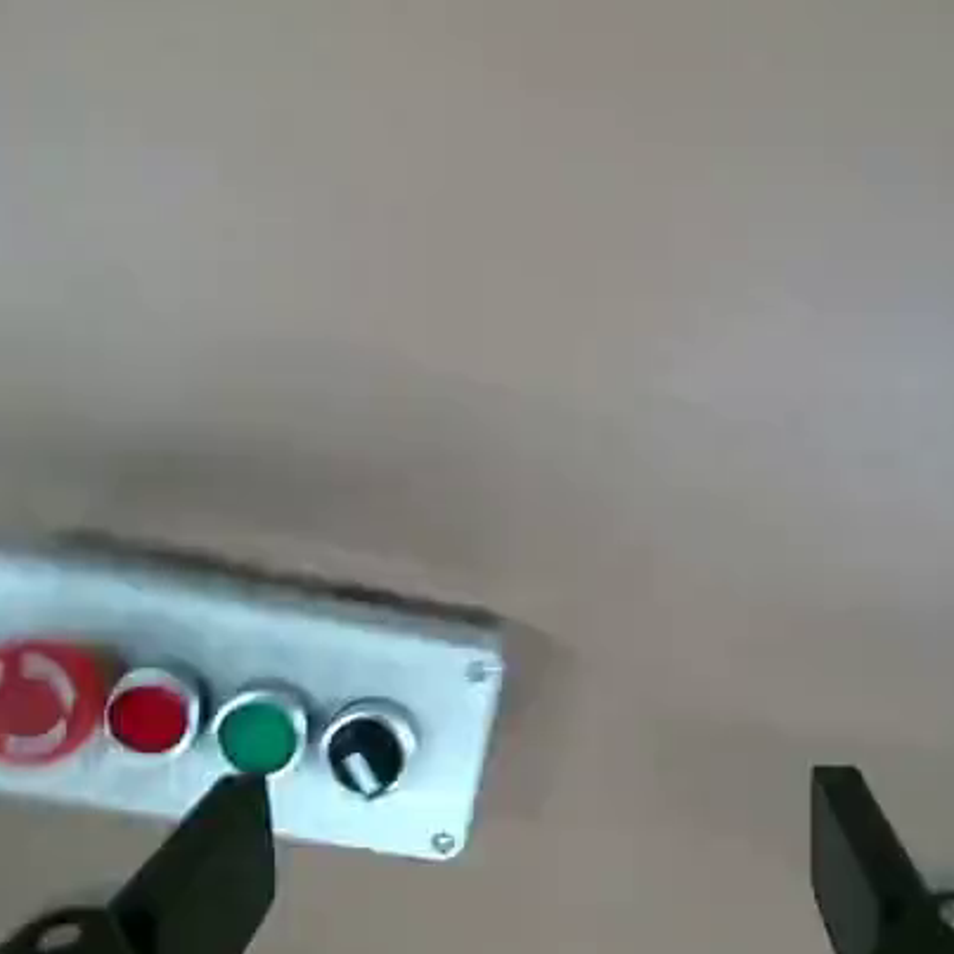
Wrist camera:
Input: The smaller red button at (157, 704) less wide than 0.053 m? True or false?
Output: true
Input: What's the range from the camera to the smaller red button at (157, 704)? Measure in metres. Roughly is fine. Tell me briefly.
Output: About 0.28 m.
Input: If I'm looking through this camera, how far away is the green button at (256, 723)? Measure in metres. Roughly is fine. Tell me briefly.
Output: Estimated at 0.28 m.
